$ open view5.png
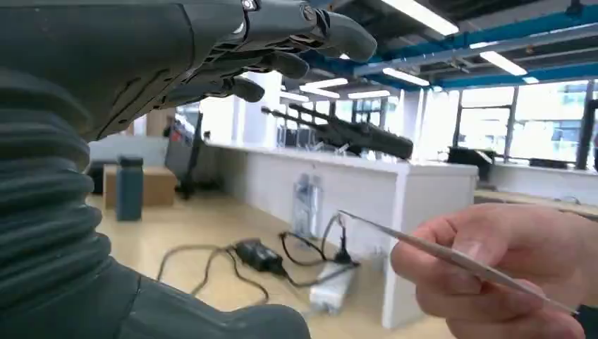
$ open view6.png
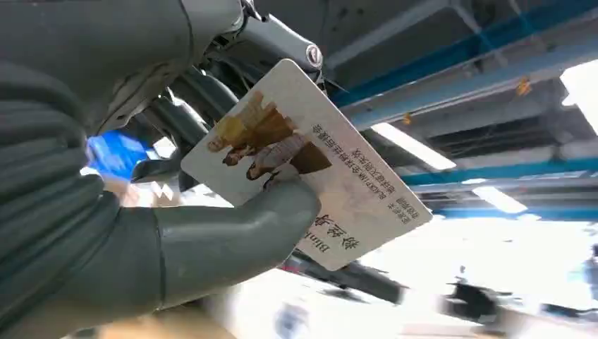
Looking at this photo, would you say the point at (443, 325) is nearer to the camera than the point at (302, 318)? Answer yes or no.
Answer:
Yes.
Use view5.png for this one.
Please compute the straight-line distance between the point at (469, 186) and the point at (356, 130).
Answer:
8.1 inches.
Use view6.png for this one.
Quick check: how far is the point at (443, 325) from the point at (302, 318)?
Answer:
15.5 inches.
